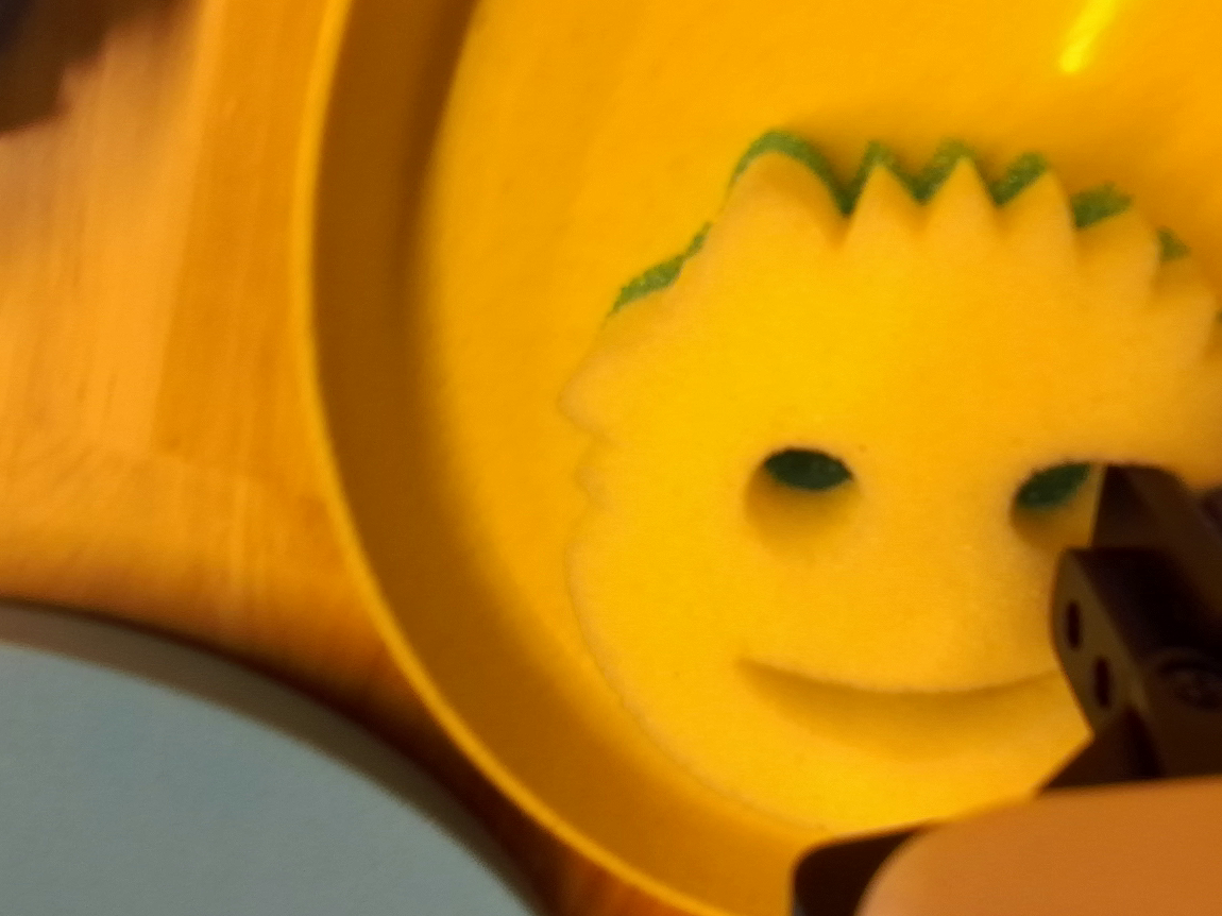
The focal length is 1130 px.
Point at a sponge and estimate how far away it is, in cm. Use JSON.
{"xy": [910, 355], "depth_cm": 14.3}
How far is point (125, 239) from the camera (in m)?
0.171
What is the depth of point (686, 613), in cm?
16.1
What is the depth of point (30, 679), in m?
0.209
